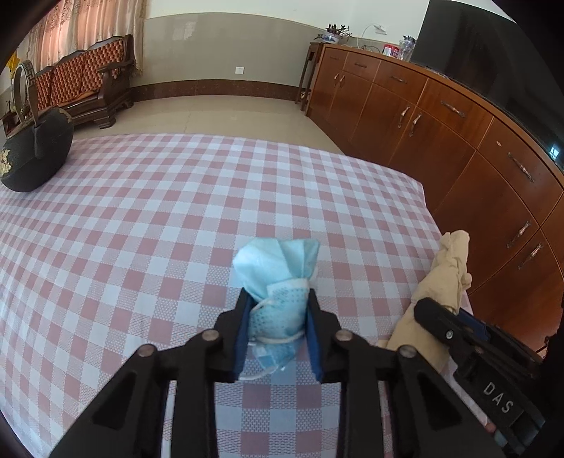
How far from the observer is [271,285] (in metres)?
0.106

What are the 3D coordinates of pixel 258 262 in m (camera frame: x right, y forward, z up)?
(-0.009, 0.113, -0.012)

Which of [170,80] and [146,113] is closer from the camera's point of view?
[146,113]

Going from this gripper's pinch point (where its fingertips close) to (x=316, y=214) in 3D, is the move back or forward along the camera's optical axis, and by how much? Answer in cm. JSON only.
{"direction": "forward", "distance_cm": 5.9}

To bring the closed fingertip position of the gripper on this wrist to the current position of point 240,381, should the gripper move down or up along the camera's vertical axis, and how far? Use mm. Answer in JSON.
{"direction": "down", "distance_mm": 41}

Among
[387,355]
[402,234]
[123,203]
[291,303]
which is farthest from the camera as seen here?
[402,234]

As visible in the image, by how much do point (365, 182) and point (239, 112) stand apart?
174.8 centimetres

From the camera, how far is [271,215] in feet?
0.587

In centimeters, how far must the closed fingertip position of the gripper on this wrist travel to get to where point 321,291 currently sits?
3.3

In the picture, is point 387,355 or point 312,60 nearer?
point 387,355

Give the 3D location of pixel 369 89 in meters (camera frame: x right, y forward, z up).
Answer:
(0.564, 0.970, 0.906)

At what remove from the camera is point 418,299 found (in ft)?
0.429

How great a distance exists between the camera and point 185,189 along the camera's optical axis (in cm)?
18.4

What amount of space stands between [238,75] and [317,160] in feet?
7.400

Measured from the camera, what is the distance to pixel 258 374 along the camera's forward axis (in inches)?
3.94

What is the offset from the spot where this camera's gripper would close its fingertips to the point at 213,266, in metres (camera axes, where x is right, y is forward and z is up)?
(-0.042, 0.009, 0.017)

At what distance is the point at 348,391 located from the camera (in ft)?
0.165

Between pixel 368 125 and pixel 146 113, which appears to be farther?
pixel 146 113

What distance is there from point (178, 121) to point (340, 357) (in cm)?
176.6

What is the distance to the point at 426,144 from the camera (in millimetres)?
719

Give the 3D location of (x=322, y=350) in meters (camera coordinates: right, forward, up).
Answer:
(0.018, 0.073, -0.042)

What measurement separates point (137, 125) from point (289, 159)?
1.685 m

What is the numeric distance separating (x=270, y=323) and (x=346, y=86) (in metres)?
1.612

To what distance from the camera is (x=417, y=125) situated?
73.3 cm

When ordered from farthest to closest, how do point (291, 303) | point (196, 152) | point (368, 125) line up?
point (368, 125) → point (196, 152) → point (291, 303)

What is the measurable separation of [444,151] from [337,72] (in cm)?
108.8

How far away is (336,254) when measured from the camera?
164mm
